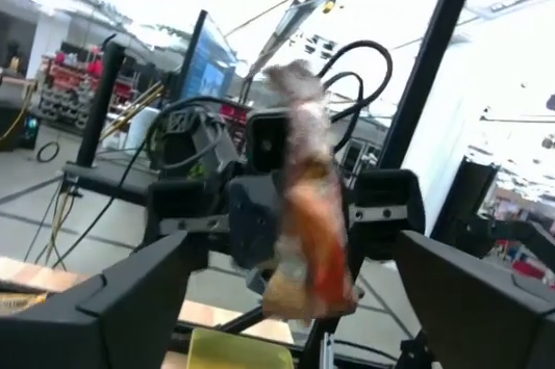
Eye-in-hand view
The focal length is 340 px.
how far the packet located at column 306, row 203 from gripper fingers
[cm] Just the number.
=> 1.4
